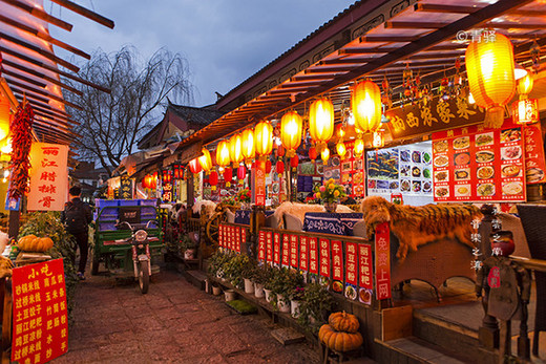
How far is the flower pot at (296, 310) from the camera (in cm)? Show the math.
Edges: (295, 300), (295, 318)
Actual size ≈ 31.0 cm
Size in the image = 318 − 300 = 18 px
Focal length ≈ 340 px
Distance from the camera = focal length × actual size ÷ size in the image = 340 × 31.0 ÷ 18 = 585.6 cm
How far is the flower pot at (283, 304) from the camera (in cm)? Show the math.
Edges: (281, 294), (281, 312)
Actual size ≈ 30.6 cm
Size in the image = 312 − 294 = 18 px
Distance from the camera = focal length × actual size ÷ size in the image = 340 × 30.6 ÷ 18 = 578.0 cm
